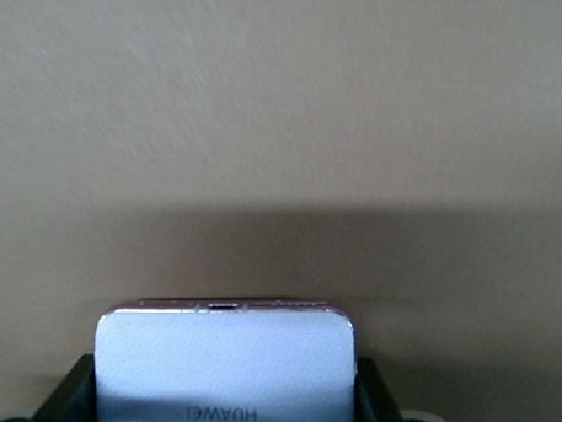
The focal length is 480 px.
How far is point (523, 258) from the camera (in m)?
0.155
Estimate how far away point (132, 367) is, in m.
0.131
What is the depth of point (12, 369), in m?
0.156
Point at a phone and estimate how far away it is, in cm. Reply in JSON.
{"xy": [221, 390], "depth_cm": 12.9}
